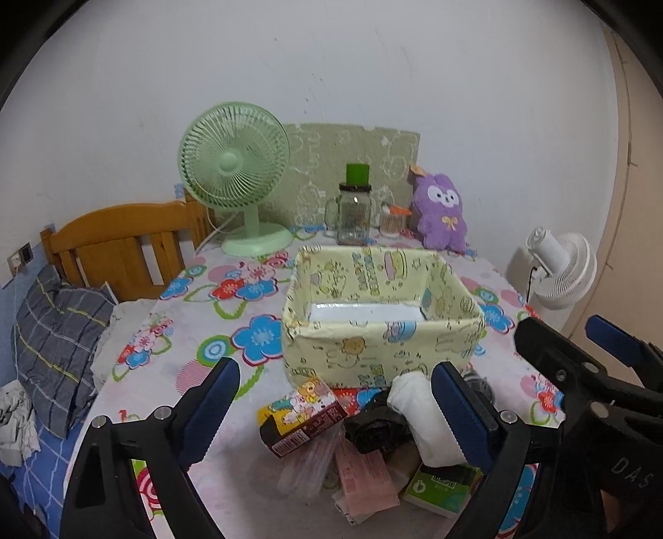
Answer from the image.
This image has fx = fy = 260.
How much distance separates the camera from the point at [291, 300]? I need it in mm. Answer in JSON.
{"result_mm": 234}
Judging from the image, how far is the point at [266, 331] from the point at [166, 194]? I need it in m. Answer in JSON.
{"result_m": 0.573}
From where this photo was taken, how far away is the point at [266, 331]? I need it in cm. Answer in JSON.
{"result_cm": 33.3}
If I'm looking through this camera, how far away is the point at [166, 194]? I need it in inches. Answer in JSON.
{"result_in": 23.0}
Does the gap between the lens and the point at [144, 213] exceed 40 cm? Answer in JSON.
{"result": true}
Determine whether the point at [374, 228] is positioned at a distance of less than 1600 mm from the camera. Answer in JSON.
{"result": true}
